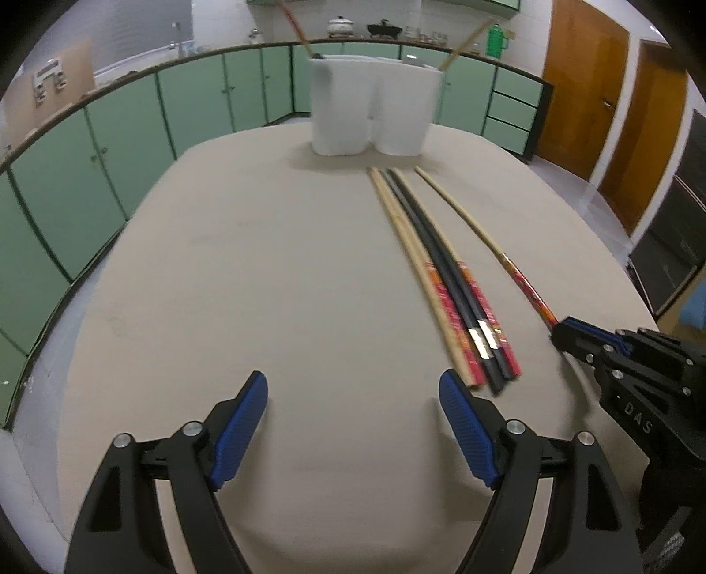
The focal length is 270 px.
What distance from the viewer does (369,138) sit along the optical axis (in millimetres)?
291

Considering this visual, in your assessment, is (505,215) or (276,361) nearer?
(276,361)

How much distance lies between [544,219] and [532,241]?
0.065 meters

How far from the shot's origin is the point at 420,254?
0.184 metres

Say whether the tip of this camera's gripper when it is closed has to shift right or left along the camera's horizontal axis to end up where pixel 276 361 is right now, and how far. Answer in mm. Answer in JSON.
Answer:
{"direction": "left", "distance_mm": 40}

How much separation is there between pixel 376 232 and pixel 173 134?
5.053 ft

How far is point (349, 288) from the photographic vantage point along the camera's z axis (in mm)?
166

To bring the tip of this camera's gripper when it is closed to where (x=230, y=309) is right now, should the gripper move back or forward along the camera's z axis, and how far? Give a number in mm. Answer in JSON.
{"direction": "forward", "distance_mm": 23}

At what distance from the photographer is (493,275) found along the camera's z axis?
0.179m

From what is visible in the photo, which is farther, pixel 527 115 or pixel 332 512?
pixel 527 115

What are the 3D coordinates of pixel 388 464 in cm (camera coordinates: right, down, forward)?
(1.6, 7.4, 10.6)

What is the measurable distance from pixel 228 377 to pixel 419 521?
11.8 cm

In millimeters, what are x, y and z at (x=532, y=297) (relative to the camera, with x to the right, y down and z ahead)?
(131, -2, 166)

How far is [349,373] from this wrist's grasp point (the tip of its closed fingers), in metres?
0.003

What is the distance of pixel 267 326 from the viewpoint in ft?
0.484

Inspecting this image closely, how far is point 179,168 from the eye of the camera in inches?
11.27

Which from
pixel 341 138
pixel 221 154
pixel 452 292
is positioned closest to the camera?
pixel 452 292

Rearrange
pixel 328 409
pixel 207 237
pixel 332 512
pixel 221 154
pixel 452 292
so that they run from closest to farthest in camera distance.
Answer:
pixel 332 512
pixel 328 409
pixel 452 292
pixel 207 237
pixel 221 154

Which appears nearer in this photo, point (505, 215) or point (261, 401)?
point (261, 401)

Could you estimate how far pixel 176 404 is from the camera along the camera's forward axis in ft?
0.377

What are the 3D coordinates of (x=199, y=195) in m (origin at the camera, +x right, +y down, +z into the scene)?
(-0.160, -0.110, 0.234)

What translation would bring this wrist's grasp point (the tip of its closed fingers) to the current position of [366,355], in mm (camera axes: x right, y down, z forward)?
(7, -6, 9)

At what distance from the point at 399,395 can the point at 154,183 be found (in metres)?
1.576

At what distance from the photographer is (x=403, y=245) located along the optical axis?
193 millimetres

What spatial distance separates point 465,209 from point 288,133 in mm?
278

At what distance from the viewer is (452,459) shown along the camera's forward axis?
10.6 centimetres

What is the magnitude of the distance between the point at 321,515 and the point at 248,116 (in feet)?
6.949
